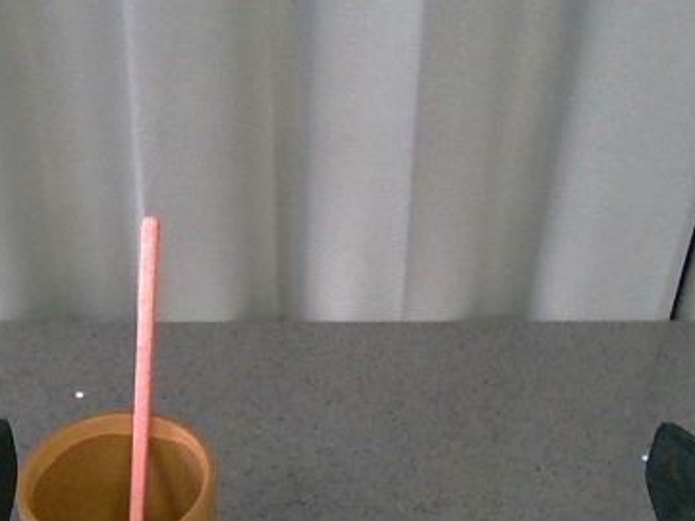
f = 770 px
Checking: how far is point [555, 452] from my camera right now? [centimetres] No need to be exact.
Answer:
It's 53 centimetres away.
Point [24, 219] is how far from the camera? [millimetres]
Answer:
That's 600 millimetres.
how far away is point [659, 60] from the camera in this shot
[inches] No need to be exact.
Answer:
Looks like 23 inches.
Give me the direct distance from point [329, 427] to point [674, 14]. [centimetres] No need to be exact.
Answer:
Roughly 37 centimetres.
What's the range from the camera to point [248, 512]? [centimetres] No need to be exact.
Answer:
The depth is 46 centimetres.
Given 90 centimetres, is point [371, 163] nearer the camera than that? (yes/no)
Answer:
Yes.
